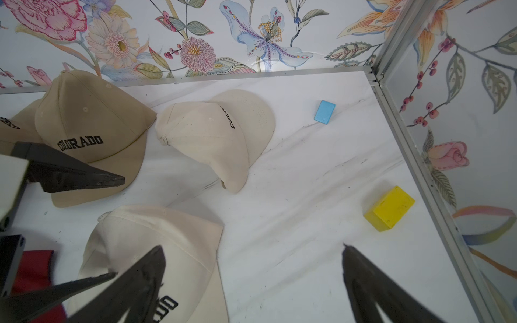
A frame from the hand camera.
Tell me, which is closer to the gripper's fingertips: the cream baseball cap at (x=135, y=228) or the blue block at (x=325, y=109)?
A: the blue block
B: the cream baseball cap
B
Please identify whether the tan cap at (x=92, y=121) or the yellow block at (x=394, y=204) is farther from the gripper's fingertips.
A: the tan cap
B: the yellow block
A
